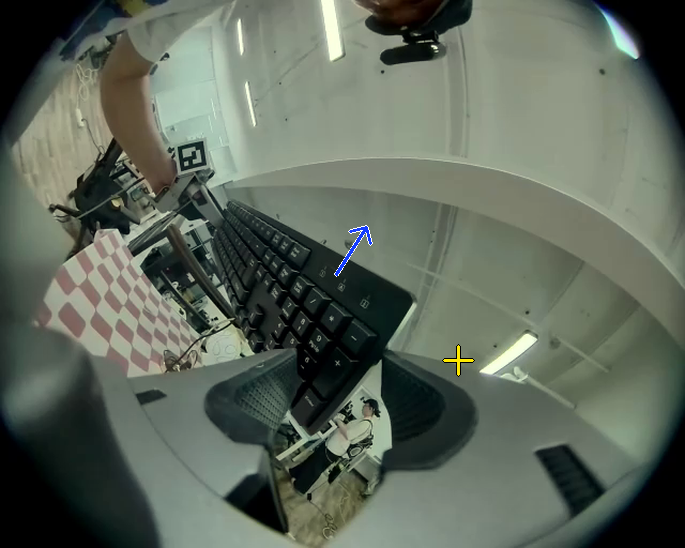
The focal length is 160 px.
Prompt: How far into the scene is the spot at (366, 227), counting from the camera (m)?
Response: 3.18 meters

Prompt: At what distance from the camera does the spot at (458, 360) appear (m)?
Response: 3.01 meters

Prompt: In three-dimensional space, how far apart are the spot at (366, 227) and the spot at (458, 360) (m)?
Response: 3.76 meters

